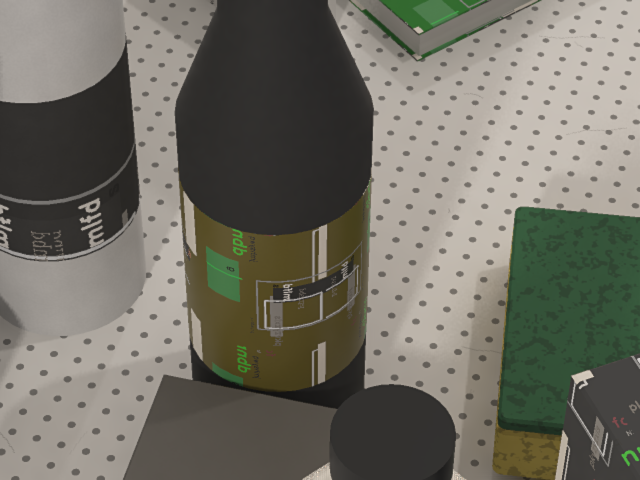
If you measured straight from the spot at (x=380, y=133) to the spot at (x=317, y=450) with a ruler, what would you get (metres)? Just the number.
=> 0.197
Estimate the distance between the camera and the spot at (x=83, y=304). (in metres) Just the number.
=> 0.708
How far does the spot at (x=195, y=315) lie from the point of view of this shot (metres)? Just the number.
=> 0.646
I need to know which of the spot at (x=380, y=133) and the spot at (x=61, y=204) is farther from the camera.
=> spot at (x=380, y=133)
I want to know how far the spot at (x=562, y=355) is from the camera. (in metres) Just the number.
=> 0.672
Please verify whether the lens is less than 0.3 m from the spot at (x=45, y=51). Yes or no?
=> no
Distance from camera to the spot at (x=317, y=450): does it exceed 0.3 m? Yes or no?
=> yes
